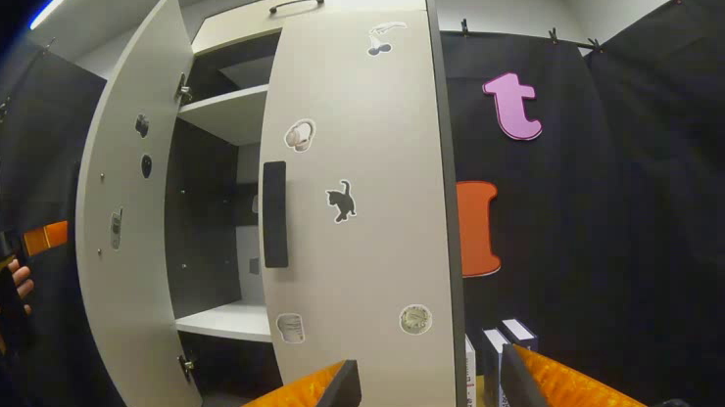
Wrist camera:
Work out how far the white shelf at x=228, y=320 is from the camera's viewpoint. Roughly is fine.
Approximately 545 millimetres.
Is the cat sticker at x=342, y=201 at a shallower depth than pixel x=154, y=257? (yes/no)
Yes.
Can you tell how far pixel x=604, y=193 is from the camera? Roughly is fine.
Approximately 785 millimetres.
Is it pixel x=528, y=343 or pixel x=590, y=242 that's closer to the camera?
Pixel x=528, y=343.
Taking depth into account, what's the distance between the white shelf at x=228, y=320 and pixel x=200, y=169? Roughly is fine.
Approximately 363 millimetres.
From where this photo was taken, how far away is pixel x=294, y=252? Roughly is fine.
Approximately 397 millimetres.
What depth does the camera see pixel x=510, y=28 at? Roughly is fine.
Approximately 1254 millimetres.
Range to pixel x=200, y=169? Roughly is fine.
Approximately 633 millimetres.
